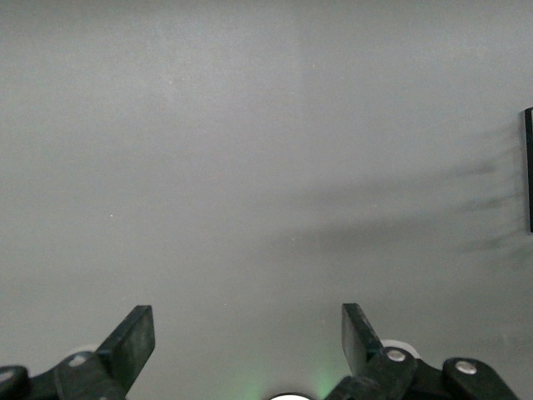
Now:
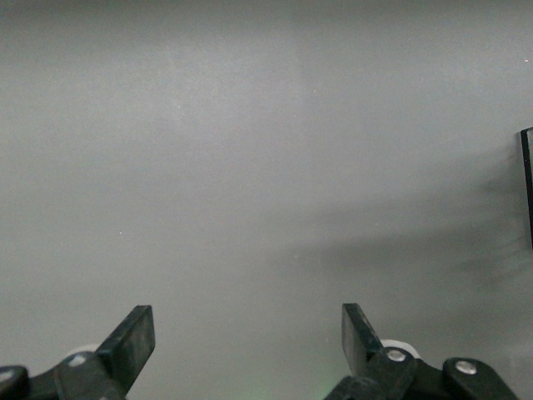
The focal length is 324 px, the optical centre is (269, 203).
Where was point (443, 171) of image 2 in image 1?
[445, 150]
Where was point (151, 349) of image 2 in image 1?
on the gripper
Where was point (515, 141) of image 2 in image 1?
[519, 120]
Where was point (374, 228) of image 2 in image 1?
[373, 209]
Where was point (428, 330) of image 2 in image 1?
[425, 310]
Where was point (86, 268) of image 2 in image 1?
[76, 252]
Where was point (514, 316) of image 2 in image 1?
[509, 295]
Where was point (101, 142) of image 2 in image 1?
[88, 119]
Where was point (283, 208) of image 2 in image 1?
[280, 189]
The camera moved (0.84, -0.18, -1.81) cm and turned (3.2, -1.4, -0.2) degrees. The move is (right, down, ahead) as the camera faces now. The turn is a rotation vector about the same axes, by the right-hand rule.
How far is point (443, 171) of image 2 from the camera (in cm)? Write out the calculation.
Match in image 1: (445, 150)
Lens distortion: small
With the camera's turn undone = (445, 150) rotated by (-3.2, 1.4, 0.2) degrees = (454, 168)
Parallax in x = 454 - 443 = 11 px
Pixels from centre = 454 - 269 = 185 px
Depth = (focal length * move right - pixels from centre * move ahead) / parallax = (324 * 0.84 - 185 * (-1.81)) / 11 = (272.16 - (-334.85)) / 11 = 607.01 / 11 = 55.2 cm
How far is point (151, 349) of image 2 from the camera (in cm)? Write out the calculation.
Match in image 1: it moves with the camera, so can't triangulate
Estimated depth ≈ 15.2 cm
